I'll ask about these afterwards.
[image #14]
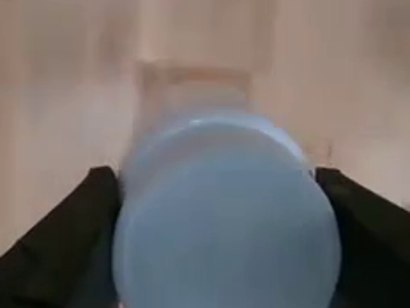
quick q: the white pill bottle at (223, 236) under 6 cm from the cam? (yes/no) No.
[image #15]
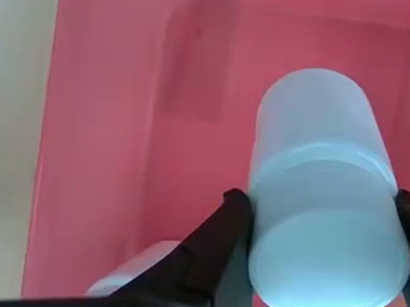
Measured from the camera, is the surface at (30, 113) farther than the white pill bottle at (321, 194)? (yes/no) Yes.
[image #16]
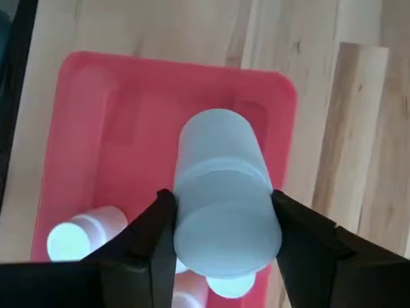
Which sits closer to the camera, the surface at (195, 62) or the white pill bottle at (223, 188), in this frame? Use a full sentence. Of the two, the surface at (195, 62) and the white pill bottle at (223, 188), the one nearest the camera is the white pill bottle at (223, 188).
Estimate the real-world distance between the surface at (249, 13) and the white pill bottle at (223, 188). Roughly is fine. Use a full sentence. The surface at (249, 13) and the white pill bottle at (223, 188) sit about 24 cm from each other.
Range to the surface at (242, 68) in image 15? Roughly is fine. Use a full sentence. From the lens, the surface at (242, 68) in image 15 is about 20 cm away.
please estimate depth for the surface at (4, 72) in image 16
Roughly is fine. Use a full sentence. The surface at (4, 72) in image 16 is at a depth of 30 cm.
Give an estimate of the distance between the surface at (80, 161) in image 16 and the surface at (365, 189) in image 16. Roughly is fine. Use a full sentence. The Euclidean distance from the surface at (80, 161) in image 16 to the surface at (365, 189) in image 16 measures 27 cm.
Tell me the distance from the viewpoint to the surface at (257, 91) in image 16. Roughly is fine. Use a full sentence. The surface at (257, 91) in image 16 sits 27 cm from the camera.
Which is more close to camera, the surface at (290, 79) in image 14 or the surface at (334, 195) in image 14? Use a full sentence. Of the two, the surface at (290, 79) in image 14 and the surface at (334, 195) in image 14, the one nearest the camera is the surface at (334, 195) in image 14.
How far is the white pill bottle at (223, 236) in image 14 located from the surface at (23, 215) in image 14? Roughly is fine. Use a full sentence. Between the white pill bottle at (223, 236) in image 14 and the surface at (23, 215) in image 14, the distance is 14 cm.
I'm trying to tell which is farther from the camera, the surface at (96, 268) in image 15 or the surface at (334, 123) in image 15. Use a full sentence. Seen from the camera, of the surface at (96, 268) in image 15 and the surface at (334, 123) in image 15 the further one is the surface at (96, 268) in image 15.
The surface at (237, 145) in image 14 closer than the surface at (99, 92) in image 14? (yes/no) Yes.
